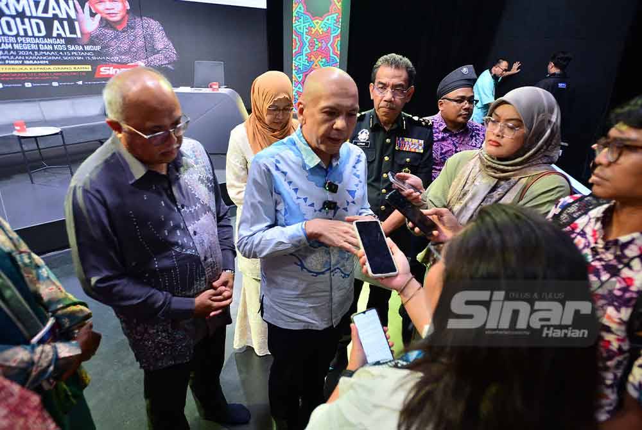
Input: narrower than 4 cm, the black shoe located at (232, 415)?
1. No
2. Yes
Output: 1
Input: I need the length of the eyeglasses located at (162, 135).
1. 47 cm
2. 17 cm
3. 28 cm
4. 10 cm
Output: 2
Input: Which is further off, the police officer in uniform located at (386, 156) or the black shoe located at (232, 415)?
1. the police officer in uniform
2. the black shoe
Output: 1
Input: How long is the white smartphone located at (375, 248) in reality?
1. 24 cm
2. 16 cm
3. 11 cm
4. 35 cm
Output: 2
